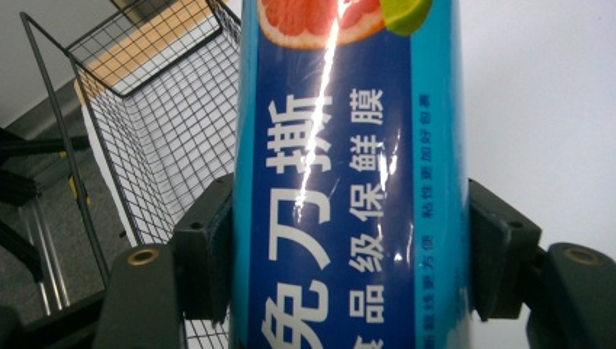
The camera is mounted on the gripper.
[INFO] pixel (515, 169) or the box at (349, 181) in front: The box at (349, 181)
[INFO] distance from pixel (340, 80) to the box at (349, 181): 2 cm
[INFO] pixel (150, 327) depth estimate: 5 cm
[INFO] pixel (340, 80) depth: 7 cm
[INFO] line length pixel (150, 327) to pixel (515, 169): 26 cm
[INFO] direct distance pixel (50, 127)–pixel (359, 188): 179 cm
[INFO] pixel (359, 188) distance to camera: 6 cm
